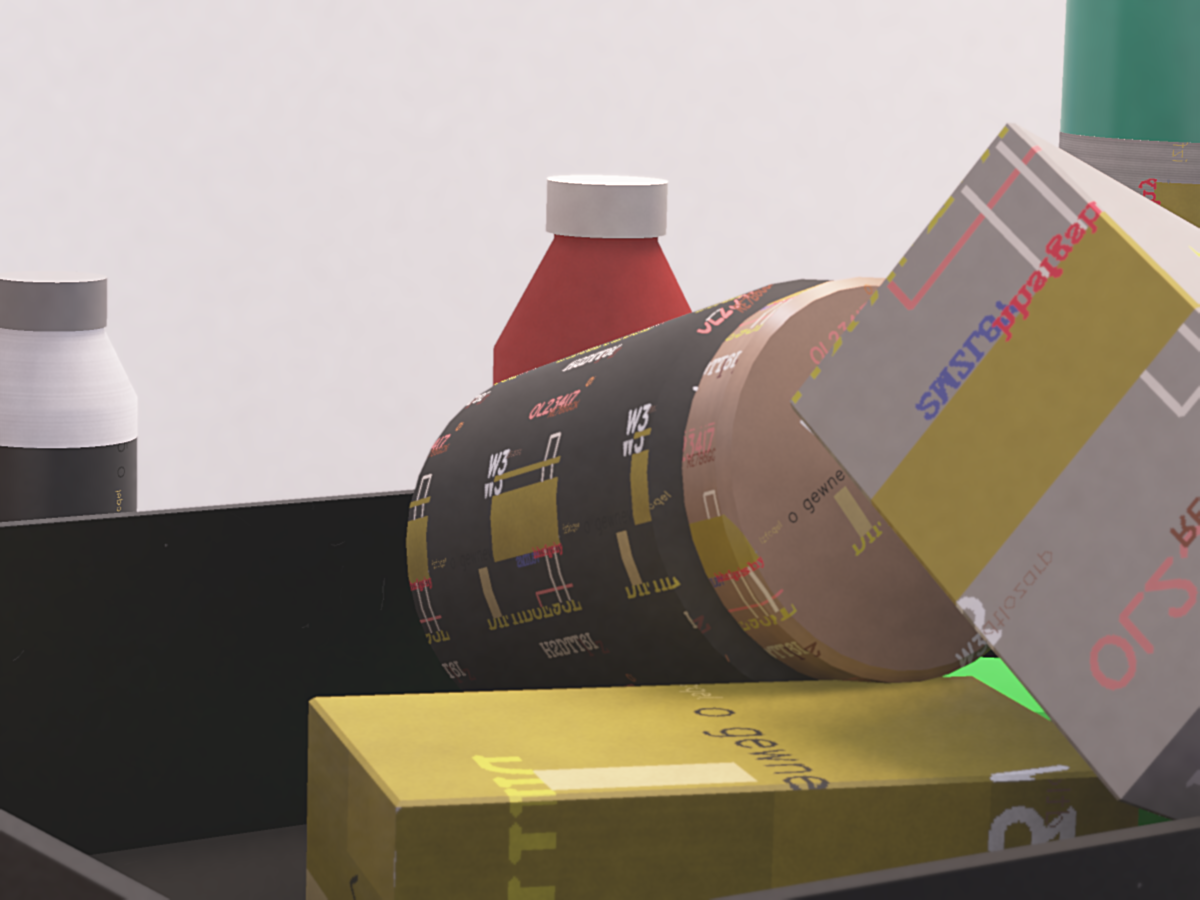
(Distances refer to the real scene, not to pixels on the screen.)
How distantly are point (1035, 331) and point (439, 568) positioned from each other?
6.83 inches

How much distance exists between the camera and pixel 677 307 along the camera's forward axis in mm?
825

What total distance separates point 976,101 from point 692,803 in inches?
148.49

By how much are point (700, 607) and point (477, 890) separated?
0.335 feet

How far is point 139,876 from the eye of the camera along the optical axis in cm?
69.6

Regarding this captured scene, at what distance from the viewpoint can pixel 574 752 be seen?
1.793 feet

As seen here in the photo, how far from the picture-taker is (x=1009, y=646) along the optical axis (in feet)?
1.727

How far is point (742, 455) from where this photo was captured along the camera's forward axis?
592mm

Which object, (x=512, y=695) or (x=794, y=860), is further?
(x=512, y=695)

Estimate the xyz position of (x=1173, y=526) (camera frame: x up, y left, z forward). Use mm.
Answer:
(-12, -87, 511)

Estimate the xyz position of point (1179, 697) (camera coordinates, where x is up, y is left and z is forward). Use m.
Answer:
(-0.037, -0.086, 0.501)

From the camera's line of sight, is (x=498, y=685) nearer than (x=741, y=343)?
No

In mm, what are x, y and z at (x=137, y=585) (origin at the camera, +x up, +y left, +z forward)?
(-29, 97, 709)

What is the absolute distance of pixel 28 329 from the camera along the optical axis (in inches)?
34.71

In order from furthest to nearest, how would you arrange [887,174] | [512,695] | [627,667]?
1. [887,174]
2. [627,667]
3. [512,695]

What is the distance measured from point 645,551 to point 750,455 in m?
0.029

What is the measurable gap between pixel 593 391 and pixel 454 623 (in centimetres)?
6.6

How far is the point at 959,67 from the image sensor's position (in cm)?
424.7

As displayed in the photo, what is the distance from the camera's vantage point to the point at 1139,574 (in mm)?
513

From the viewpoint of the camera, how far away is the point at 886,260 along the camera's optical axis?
4344 millimetres

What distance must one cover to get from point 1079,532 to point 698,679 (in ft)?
0.383

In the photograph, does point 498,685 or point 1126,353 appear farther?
point 498,685

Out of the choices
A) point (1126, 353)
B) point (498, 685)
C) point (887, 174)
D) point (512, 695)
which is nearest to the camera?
point (1126, 353)
